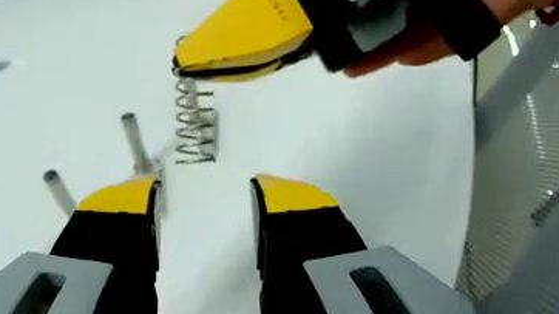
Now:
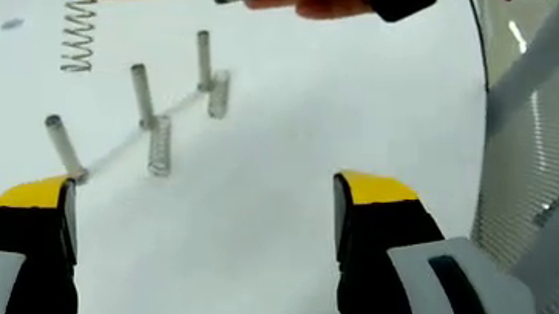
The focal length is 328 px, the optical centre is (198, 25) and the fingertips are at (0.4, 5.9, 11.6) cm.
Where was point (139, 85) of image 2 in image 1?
[131, 134]
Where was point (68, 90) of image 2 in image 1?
[62, 137]
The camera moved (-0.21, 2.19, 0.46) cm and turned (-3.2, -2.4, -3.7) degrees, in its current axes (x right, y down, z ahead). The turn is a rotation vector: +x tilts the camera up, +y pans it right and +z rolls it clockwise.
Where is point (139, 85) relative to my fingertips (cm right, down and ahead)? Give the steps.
Same point in image 1: (131, 134)
Lens distortion: too large to triangulate
Depth by eye ≈ 23.9 cm
Right of the camera ≈ -4.4 cm
Down from the camera ≈ 4.5 cm
Offset = (right, down, depth) − fingertips = (-4.4, 4.5, 23.9) − (0.4, 5.9, 11.6) = (-4.8, -1.4, 12.3) cm
Between the fingers? no
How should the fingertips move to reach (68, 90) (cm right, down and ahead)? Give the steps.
Same point in image 1: (62, 137)
Lens distortion: too large to triangulate
Depth by eye ≈ 30.8 cm
Right of the camera ≈ -13.1 cm
Down from the camera ≈ 6.6 cm
Offset = (right, down, depth) − fingertips = (-13.1, 6.6, 30.8) − (0.4, 5.9, 11.6) = (-13.5, 0.7, 19.2) cm
Between the fingers? no
